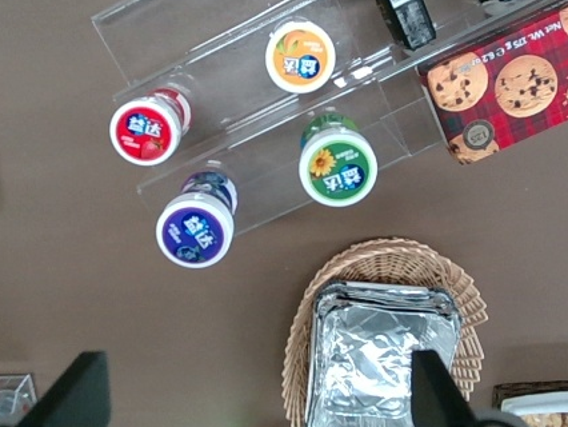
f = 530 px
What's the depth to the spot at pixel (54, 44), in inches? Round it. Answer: Around 22 in.
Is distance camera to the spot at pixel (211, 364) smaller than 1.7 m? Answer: Yes.
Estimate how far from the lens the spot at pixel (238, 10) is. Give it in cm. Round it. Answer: Around 53 cm.
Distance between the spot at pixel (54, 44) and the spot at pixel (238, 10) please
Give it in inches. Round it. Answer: Around 8 in.
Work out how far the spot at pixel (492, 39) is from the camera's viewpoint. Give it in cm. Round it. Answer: Around 40 cm.
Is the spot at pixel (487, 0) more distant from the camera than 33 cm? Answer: Yes.
